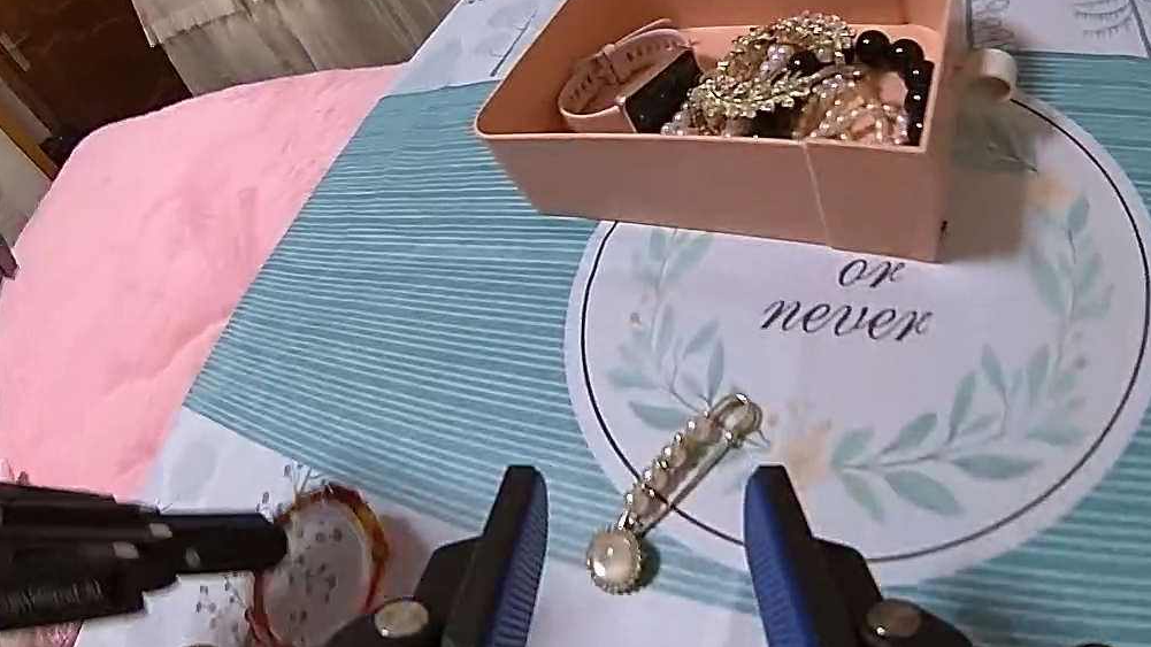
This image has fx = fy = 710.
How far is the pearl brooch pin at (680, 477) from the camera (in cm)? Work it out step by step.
True span ≈ 7.1 cm
Endpoints: (598, 586), (743, 395)
Span in the image = √((743 − 598)² + (586 − 395)²) = 240 px
Distance from the camera = focal length × true span ÷ span in the image = 710 × 7.1 ÷ 240 = 21.0 cm
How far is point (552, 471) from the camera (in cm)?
21.9
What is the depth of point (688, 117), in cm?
28.5
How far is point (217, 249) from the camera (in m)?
0.68
